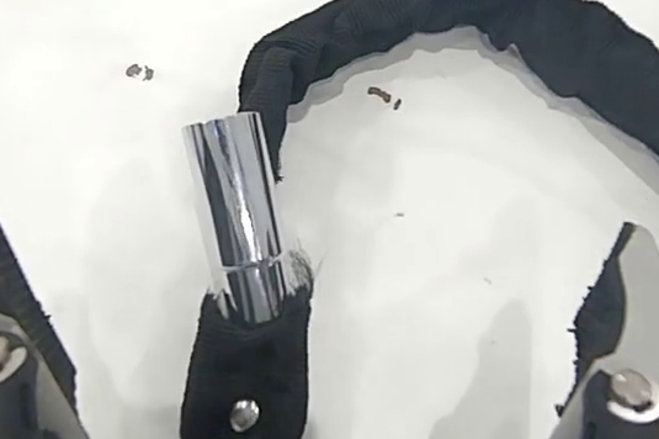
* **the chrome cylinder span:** 4.8 centimeters
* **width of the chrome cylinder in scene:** 1.8 centimeters
